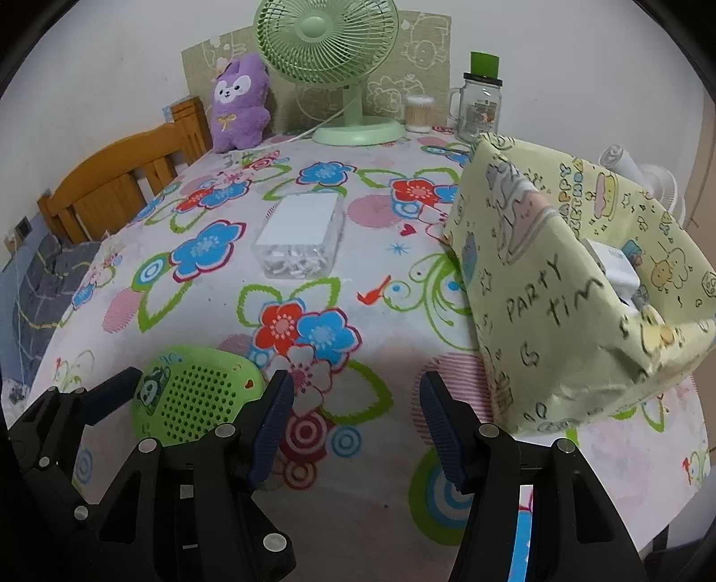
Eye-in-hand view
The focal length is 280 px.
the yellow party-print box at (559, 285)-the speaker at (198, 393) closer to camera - the yellow party-print box
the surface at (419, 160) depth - 14 in
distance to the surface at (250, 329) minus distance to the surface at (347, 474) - 2 in
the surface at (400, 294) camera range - 7 in
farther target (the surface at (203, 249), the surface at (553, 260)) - the surface at (203, 249)
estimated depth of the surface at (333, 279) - 8 in
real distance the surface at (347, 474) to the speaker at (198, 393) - 4 in
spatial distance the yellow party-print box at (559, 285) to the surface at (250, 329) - 7 in
